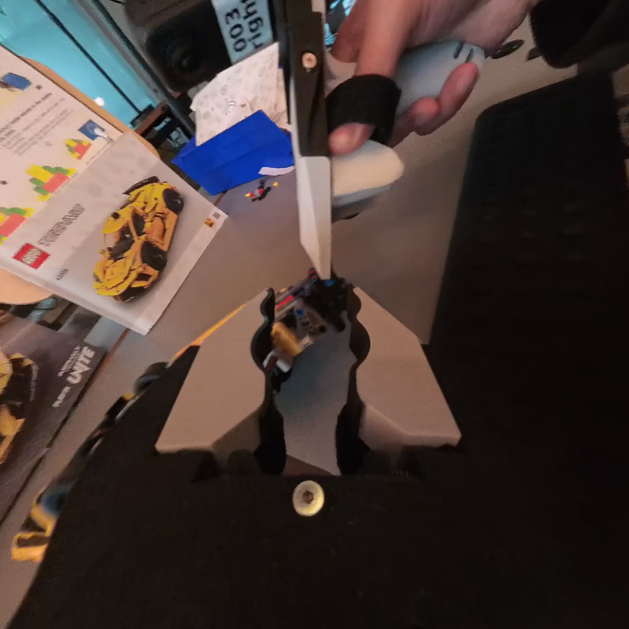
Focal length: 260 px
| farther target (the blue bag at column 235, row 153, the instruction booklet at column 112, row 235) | blue bag |
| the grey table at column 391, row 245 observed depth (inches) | 10.4 |
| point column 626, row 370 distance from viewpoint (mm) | 123 |
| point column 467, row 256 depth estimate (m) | 0.194 |
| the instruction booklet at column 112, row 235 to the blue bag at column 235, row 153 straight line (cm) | 26.6 |
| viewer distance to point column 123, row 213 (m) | 0.410 |
